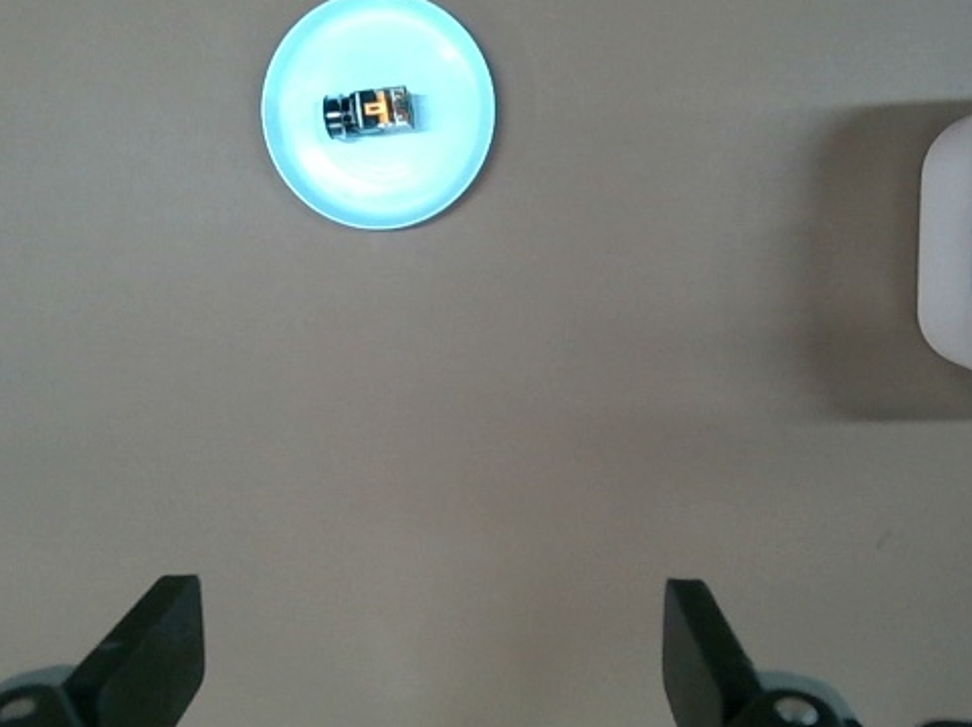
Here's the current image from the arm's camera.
How wide is the light blue plate at pixel (366, 39), so I know how far to open the claw? 18.6 cm.
Can you tell how far the light blue plate at pixel (366, 39) is from the camera? 62.2 cm.
